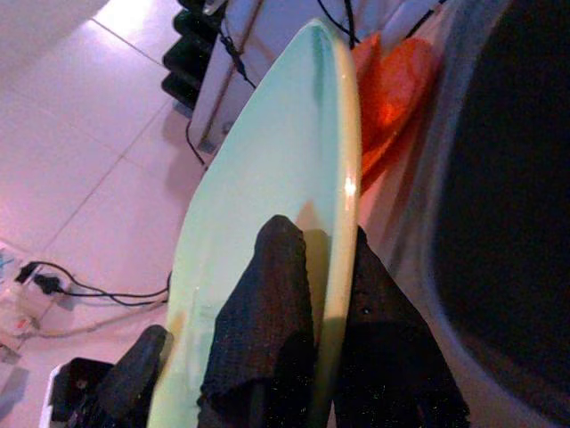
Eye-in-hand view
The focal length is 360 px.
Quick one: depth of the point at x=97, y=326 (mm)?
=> 718 millimetres
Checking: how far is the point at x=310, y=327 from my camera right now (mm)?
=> 63 millimetres
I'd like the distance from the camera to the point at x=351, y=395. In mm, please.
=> 63 millimetres
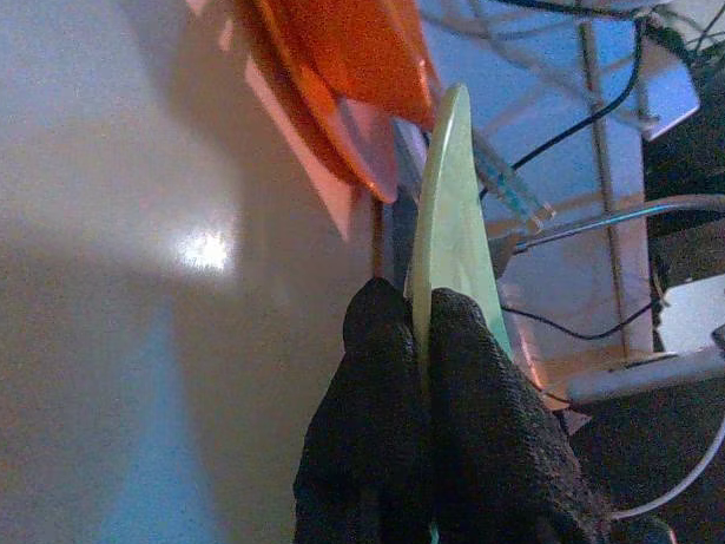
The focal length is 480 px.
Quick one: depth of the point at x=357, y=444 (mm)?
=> 61 millimetres
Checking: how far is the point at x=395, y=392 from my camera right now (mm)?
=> 65 millimetres
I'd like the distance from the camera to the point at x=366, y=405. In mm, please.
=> 64 millimetres
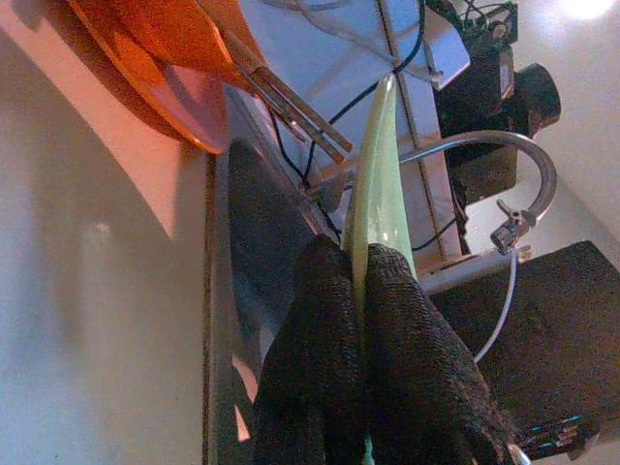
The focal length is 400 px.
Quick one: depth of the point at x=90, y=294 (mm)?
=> 143 millimetres
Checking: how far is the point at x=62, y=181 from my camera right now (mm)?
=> 150 millimetres
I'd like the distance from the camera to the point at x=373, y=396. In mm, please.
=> 65 millimetres
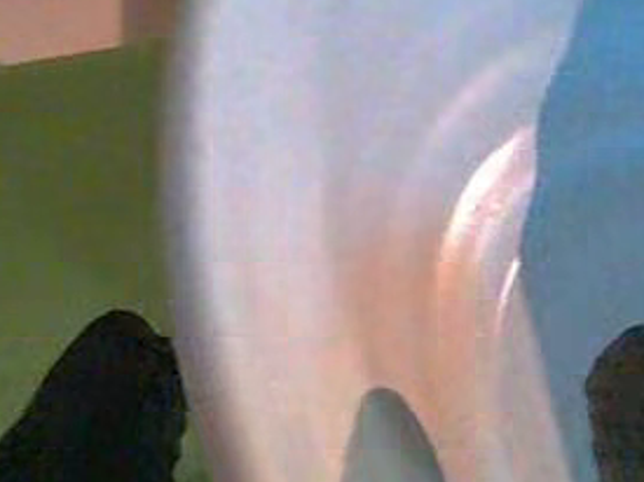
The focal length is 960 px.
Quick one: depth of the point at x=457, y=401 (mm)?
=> 119 millimetres
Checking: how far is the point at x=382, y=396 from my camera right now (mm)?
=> 99 millimetres
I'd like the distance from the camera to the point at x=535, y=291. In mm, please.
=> 131 millimetres
